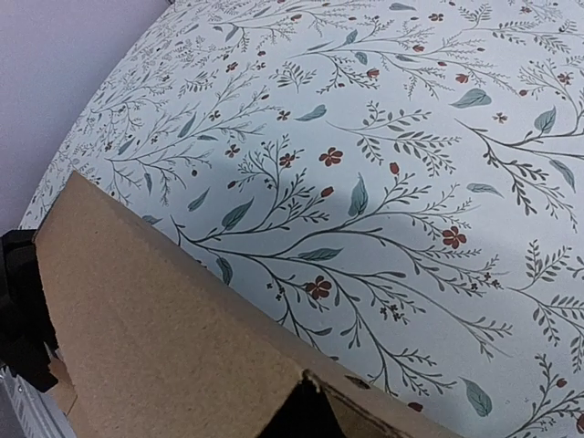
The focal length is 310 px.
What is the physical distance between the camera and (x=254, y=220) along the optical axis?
0.228 m

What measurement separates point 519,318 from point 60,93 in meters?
0.770

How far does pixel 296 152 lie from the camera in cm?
24.0

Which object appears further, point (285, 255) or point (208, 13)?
point (208, 13)

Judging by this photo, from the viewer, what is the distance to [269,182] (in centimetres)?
23.7

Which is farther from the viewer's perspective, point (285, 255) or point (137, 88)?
point (137, 88)

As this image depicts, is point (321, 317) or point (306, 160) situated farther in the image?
point (306, 160)

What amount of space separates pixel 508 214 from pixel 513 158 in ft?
0.141

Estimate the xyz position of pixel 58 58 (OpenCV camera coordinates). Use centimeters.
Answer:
(-48.4, -32.7, 45.7)

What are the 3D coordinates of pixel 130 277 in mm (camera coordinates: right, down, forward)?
(-47, 18, 81)

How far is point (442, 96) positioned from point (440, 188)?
0.083 m

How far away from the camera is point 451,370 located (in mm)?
140

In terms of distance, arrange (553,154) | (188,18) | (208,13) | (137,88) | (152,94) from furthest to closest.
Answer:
(188,18) → (208,13) → (137,88) → (152,94) → (553,154)

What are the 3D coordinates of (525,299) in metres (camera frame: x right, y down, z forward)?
(0.130, 0.047, 0.137)

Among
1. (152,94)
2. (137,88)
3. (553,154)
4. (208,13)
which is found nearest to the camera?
(553,154)

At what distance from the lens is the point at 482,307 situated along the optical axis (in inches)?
5.77

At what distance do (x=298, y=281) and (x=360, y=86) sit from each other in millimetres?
169

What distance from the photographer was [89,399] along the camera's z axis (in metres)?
0.062

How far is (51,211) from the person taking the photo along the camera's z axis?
5.45 inches

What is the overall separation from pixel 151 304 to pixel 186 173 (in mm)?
226

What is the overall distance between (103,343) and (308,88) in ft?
0.840

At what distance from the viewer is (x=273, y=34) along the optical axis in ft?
1.097

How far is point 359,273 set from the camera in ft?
0.600
